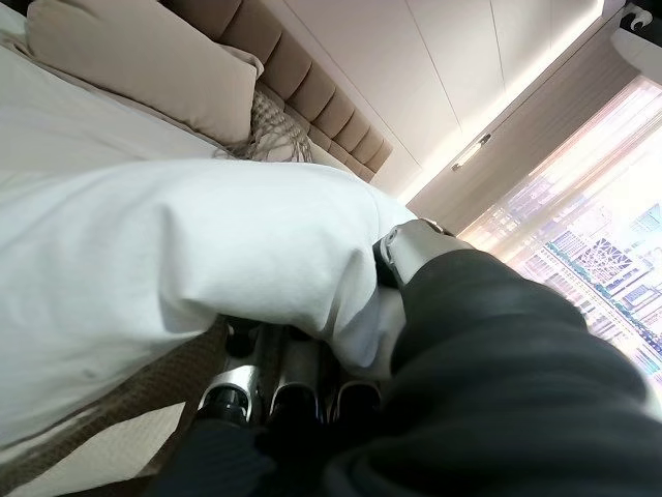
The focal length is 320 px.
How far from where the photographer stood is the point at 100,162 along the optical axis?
54.5 cm

